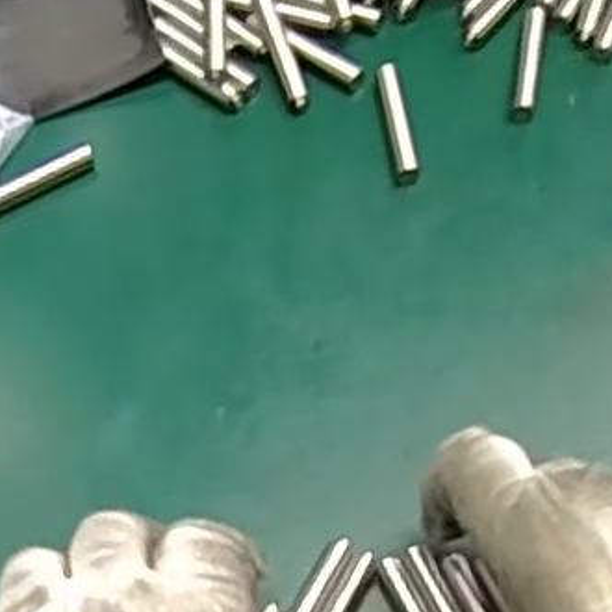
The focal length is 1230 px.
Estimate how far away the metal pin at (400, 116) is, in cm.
40.9
